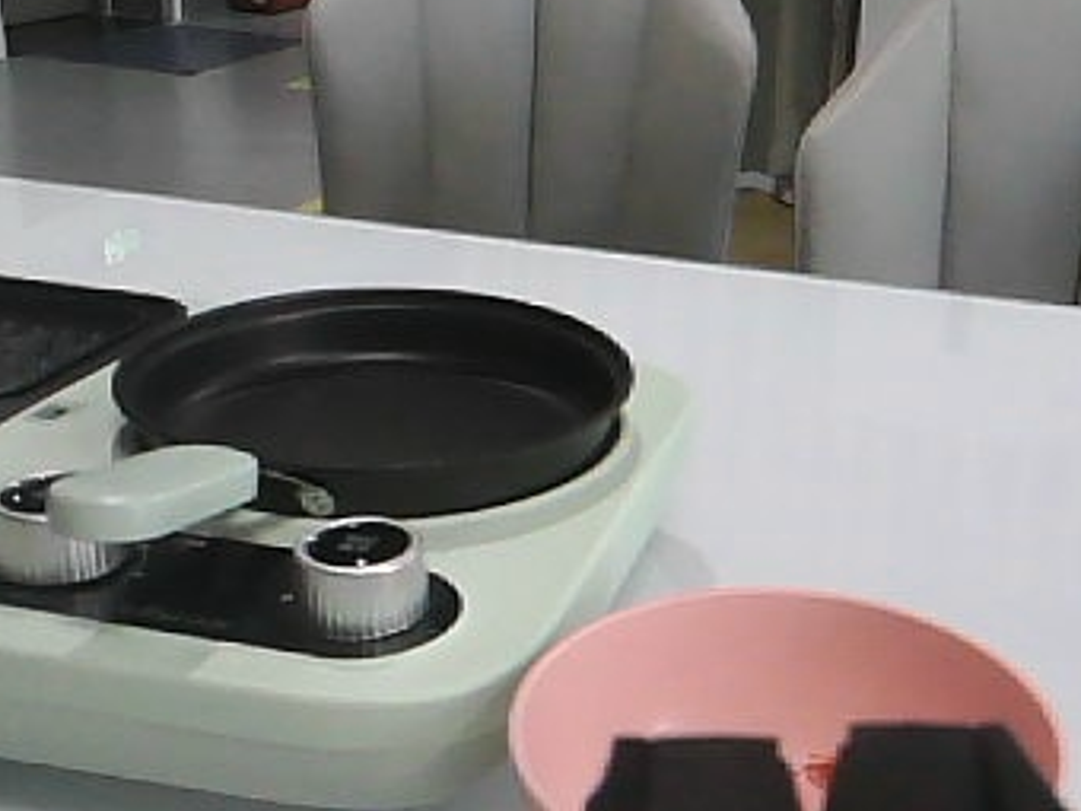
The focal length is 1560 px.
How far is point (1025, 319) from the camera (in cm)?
87.1
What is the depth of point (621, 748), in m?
0.110
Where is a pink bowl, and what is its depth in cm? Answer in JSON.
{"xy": [790, 666], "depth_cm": 42.7}
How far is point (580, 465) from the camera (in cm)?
48.3
